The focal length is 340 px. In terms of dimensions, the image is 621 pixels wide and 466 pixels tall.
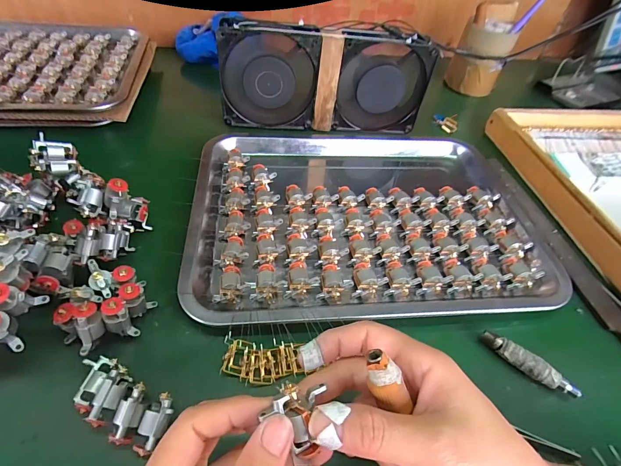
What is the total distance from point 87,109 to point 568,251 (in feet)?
1.862

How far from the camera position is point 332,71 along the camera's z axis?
0.422 m

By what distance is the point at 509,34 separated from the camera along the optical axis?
550 mm

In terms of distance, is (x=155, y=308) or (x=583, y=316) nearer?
(x=155, y=308)

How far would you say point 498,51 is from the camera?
554 mm

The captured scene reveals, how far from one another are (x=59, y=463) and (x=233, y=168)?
29.1 cm

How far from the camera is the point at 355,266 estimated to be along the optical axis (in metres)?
0.319

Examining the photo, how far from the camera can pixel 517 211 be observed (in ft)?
1.251

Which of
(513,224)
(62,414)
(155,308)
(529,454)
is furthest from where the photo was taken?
(513,224)

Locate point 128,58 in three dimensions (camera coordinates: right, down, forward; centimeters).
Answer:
(-26.2, -25.1, 49.7)

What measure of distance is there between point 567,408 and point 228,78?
1.526ft

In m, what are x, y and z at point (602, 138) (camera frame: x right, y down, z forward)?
(0.417, -0.135, 0.491)

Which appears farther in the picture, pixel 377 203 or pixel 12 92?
pixel 12 92

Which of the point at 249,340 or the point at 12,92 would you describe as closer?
the point at 249,340

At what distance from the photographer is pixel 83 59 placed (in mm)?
482

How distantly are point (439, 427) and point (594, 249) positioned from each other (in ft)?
1.051

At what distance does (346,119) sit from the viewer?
1.610 ft

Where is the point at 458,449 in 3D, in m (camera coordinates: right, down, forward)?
(0.061, 0.089, 0.142)

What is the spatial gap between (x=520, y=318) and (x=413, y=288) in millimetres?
98

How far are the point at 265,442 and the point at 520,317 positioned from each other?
261 mm

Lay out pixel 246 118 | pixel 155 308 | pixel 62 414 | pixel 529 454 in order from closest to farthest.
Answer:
pixel 529 454, pixel 62 414, pixel 155 308, pixel 246 118

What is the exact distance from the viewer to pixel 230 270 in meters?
0.305

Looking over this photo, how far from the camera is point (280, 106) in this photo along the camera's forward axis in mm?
454
